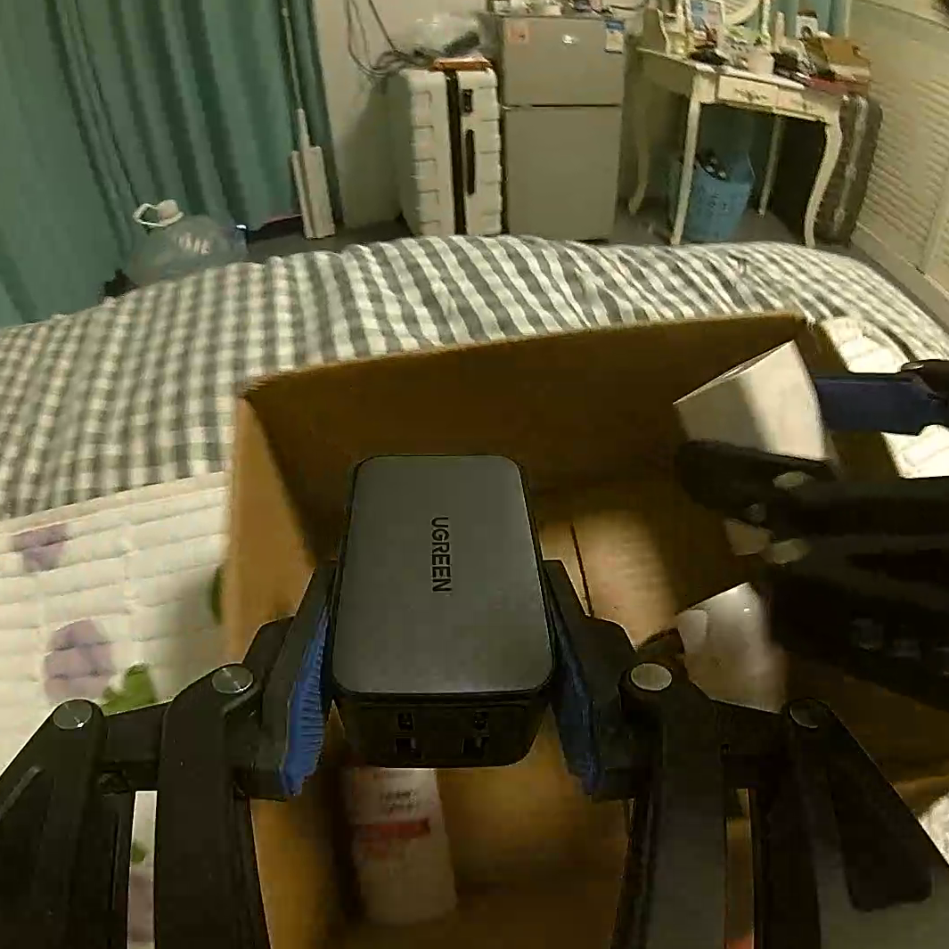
In this image, is the dark charger near (441, 641) narrower than 0.071 m? Write 1 for yes and 0 for no.
1
Compare the depth of the cardboard box near (580, 407) and the dark charger near (441, 641); which is closer to the camera? Tell me briefly.
The dark charger is closer to the camera.
